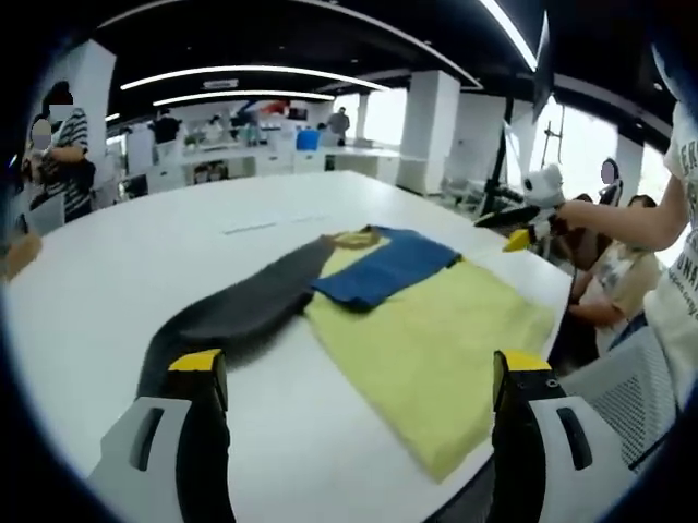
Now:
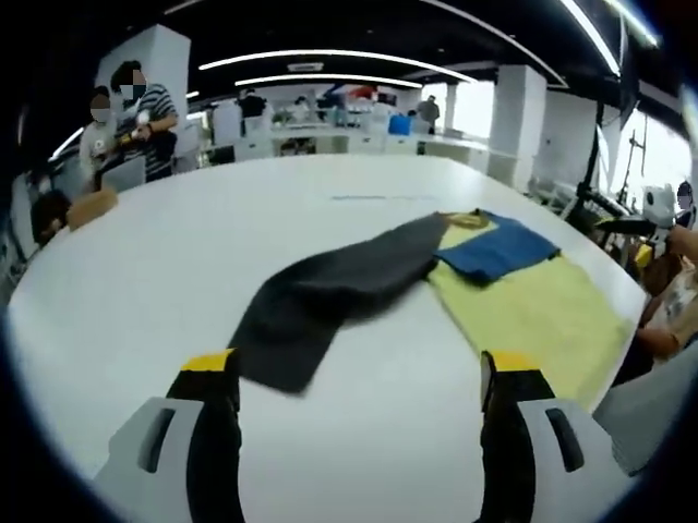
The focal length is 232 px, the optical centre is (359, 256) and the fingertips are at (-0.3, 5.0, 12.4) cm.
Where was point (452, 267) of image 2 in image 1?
[328, 297]
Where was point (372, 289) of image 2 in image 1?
[239, 334]
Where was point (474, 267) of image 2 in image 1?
[353, 294]
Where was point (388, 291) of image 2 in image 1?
[255, 334]
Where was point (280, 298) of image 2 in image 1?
[170, 346]
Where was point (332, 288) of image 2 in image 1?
[205, 337]
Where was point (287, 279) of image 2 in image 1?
[175, 327]
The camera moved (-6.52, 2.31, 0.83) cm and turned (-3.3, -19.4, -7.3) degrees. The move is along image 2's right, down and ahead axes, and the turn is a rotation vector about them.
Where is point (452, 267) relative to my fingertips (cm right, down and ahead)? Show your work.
Match in image 1: (328, 297)
Lens distortion: too large to triangulate
Depth by eye ≈ 29.1 cm
Right of the camera ≈ 12.3 cm
Down from the camera ≈ 1.4 cm
Offset = (right, down, depth) - fingertips = (12.3, 1.4, 29.1) - (-0.3, 5.0, 12.4) = (12.6, -3.6, 16.7) cm
Between the fingers? no
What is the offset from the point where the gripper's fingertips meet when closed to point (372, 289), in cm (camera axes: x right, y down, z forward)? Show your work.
Match in image 1: (239, 334)
Lens distortion: too large to triangulate
Depth by eye ≈ 24.2 cm
Right of the camera = (x - centre x) × depth / focal length = (372 - 359) × 24.2 / 232 = 1.4 cm
Down from the camera = (y - centre y) × depth / focal length = (289 - 256) × 24.2 / 232 = 3.4 cm
Offset = (right, down, depth) - fingertips = (1.4, 3.4, 24.2) - (-0.3, 5.0, 12.4) = (1.7, -1.6, 11.8) cm
Between the fingers? no
